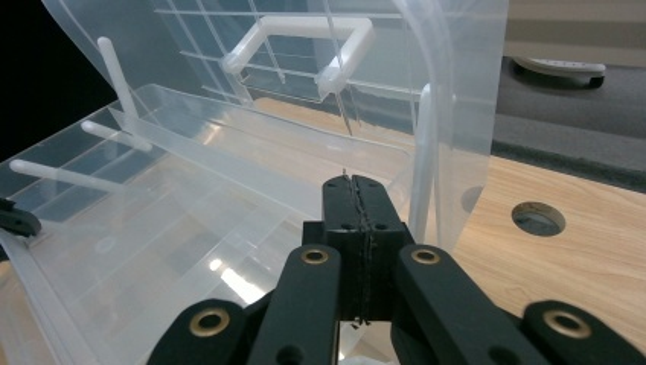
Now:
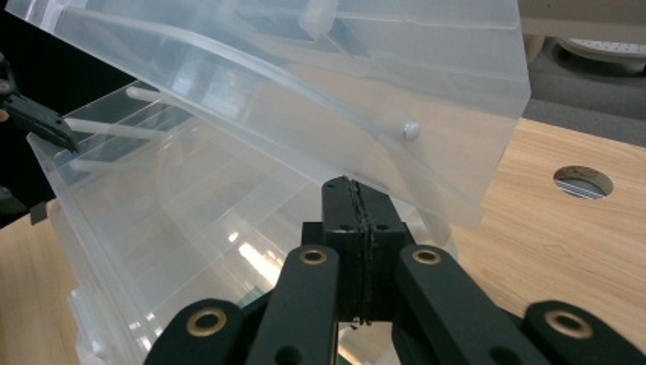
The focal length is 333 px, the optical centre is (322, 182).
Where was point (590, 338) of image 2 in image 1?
on the gripper
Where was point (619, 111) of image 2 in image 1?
[572, 122]
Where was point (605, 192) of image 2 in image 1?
[559, 228]
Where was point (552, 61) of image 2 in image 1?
[509, 76]
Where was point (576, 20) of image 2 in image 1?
[526, 41]
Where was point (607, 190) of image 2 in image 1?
[560, 226]
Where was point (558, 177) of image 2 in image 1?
[516, 213]
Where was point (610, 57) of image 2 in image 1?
[559, 71]
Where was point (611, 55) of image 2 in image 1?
[560, 70]
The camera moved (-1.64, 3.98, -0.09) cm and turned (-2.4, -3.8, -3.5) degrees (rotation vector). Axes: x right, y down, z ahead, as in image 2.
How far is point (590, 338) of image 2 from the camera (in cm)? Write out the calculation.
Same point in image 1: it moves with the camera, so can't triangulate
Estimated depth ≈ 5.2 cm
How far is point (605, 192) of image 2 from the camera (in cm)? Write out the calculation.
Same point in image 1: (559, 228)
Lens distortion: small
Corrected for the turn = (559, 228) rotated by (2.4, 3.8, 3.5) degrees = (589, 232)
Disparity in y = 232 - 192 = 40 px
Pixels from centre = 232 - 182 = 50 px
Depth = (focal length × move down - pixels from centre × move ahead) / disparity = (333 × 3.98 - 50 × (-0.09)) / 40 = (1325.34 - (-4.5)) / 40 = 1329.84 / 40 = 33.2 cm
